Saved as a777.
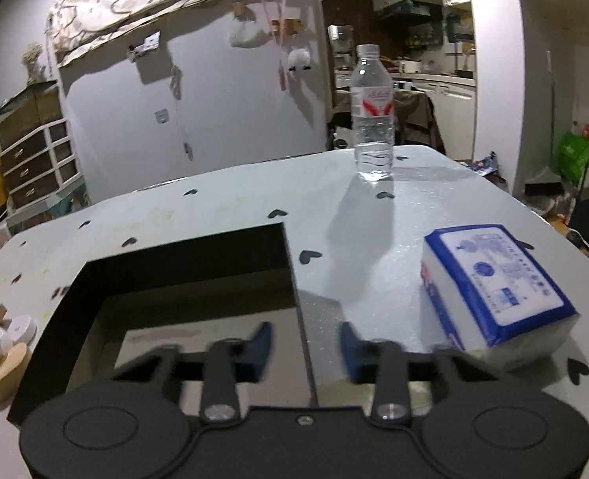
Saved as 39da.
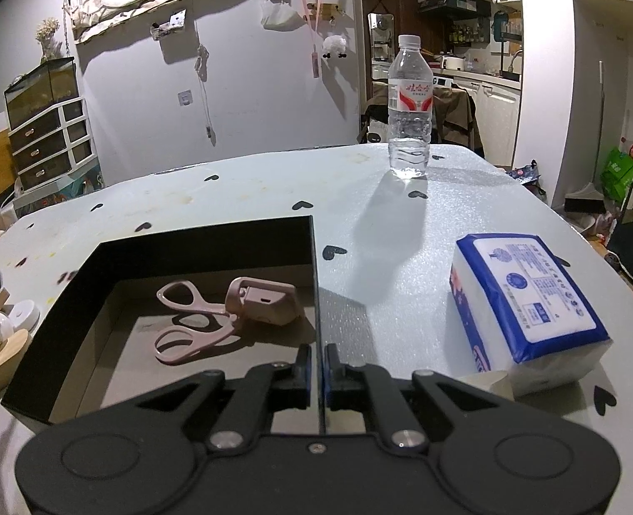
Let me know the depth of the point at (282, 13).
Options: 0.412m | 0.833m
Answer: 0.833m
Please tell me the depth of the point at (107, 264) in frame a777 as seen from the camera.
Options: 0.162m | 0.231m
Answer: 0.231m
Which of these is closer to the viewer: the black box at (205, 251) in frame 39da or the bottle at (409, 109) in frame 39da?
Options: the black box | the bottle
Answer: the black box
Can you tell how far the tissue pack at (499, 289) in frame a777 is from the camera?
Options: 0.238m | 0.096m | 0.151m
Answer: 0.151m
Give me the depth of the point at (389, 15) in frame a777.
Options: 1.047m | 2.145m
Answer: 2.145m
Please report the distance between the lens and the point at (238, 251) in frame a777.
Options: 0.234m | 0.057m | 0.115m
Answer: 0.234m
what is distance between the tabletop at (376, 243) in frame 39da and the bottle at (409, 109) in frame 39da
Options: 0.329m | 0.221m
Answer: 0.221m
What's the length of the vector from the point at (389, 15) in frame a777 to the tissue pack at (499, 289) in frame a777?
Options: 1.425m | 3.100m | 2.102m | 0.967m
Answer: 3.100m
